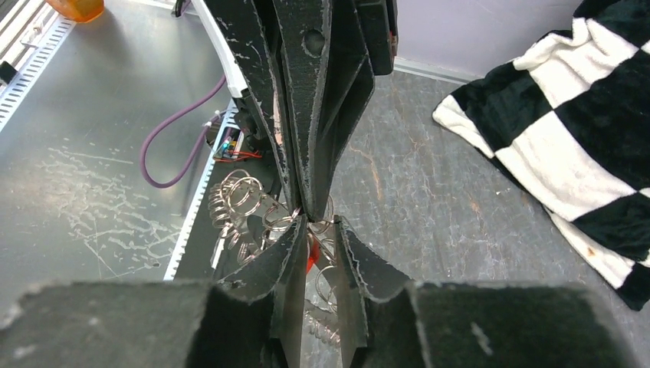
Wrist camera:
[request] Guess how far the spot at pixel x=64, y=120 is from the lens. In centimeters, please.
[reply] Close to 55.4 cm.
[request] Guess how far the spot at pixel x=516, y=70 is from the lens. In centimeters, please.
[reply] Close to 57.0 cm.
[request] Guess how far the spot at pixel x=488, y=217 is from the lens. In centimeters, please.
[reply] Close to 56.7 cm.
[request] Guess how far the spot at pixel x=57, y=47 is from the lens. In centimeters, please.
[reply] Close to 61.0 cm.
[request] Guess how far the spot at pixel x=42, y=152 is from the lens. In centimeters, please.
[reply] Close to 52.8 cm.
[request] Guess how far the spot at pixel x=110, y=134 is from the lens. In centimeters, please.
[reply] Close to 55.3 cm.
